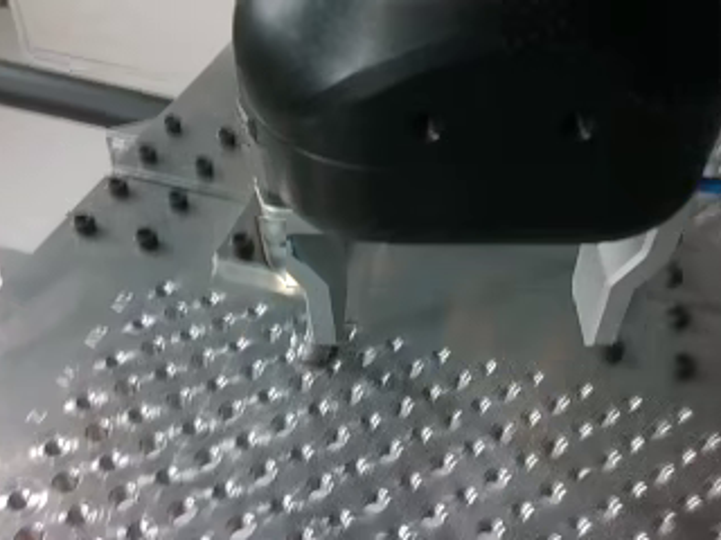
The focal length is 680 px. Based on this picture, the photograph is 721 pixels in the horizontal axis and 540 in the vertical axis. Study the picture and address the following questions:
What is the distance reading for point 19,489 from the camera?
22.8cm

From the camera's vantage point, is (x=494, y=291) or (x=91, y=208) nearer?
(x=494, y=291)

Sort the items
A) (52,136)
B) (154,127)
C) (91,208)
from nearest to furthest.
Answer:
(91,208) < (154,127) < (52,136)

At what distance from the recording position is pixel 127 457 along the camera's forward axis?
239 millimetres

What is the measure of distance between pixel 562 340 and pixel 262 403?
131mm

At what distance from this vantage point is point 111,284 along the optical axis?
11.77 inches

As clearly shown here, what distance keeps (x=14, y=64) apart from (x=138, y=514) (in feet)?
1.192

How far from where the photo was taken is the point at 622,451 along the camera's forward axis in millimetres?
255

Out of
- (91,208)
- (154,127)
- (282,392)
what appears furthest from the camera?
(154,127)

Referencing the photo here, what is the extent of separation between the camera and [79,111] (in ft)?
1.522

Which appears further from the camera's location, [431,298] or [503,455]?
[431,298]

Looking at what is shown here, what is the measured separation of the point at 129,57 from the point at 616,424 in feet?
5.624

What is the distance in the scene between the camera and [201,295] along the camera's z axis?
29.7 centimetres

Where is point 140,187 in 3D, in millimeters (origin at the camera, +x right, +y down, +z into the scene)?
(-108, -40, 348)

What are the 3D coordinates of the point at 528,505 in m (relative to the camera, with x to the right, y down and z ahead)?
(0.059, 0.083, 0.237)

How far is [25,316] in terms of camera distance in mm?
284

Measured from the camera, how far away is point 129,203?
33.8cm

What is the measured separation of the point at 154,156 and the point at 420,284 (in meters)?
0.157

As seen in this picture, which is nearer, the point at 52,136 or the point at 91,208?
the point at 91,208

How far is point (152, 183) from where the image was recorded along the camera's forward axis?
1.155 ft

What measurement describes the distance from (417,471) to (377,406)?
0.031 metres

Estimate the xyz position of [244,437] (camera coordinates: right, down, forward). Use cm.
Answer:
(-4.1, 6.0, 24.8)

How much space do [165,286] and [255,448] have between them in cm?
9.2
